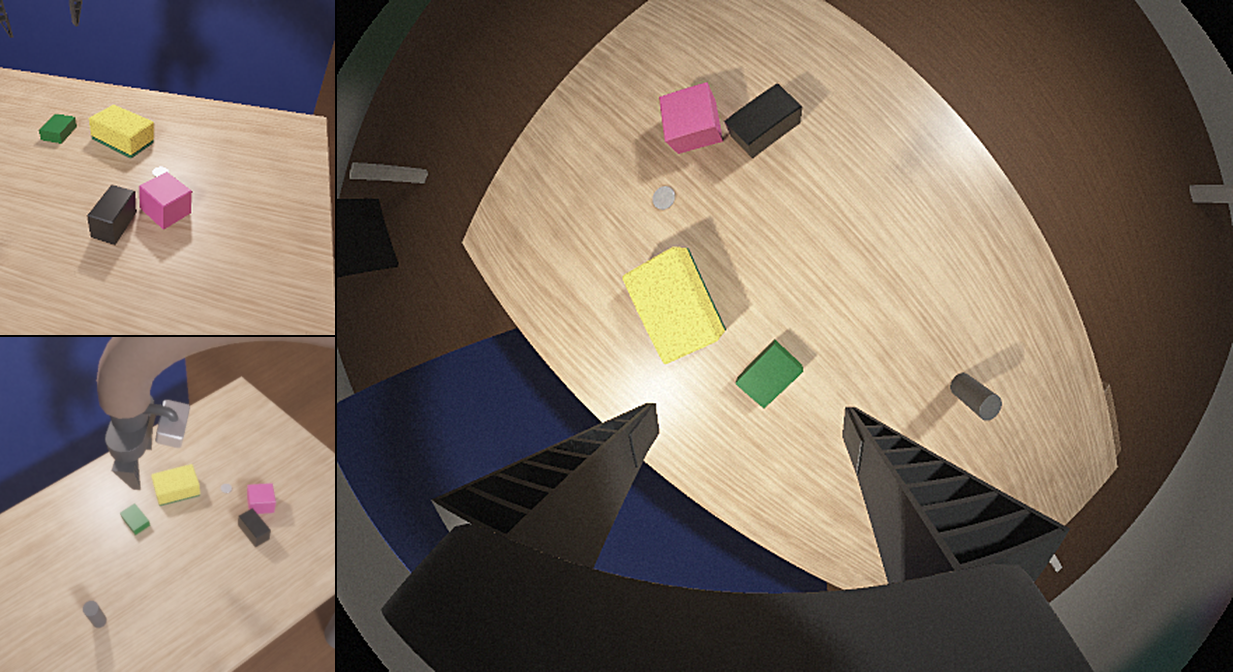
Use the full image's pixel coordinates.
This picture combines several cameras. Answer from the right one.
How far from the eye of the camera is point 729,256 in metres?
0.286

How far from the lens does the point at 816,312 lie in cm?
29.8

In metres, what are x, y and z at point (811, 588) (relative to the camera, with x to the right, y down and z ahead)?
(0.077, 0.715, 0.717)

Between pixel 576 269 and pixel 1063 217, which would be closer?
pixel 576 269

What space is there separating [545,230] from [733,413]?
11.50 inches

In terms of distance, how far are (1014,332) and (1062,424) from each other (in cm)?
19.4

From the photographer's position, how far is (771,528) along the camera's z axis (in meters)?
0.363

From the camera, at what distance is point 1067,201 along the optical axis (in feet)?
3.066

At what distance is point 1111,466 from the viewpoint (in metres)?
0.366

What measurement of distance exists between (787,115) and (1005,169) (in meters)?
1.191

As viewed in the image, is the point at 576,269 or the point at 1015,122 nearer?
the point at 576,269

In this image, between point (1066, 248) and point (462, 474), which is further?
point (1066, 248)

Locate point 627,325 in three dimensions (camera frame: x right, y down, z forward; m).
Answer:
(-0.160, -0.011, 0.301)

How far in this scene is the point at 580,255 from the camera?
11.14 inches

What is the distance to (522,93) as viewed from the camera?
0.809 meters

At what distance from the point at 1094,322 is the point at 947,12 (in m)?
1.580

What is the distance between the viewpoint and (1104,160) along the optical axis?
34.03 inches

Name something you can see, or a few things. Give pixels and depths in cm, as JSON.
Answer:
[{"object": "coin", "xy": [663, 198], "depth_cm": 27.0}, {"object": "block", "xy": [768, 374], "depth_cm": 29.1}, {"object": "sponge", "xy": [675, 304], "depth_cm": 25.6}, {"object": "cylinder", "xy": [976, 396], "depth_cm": 26.6}]
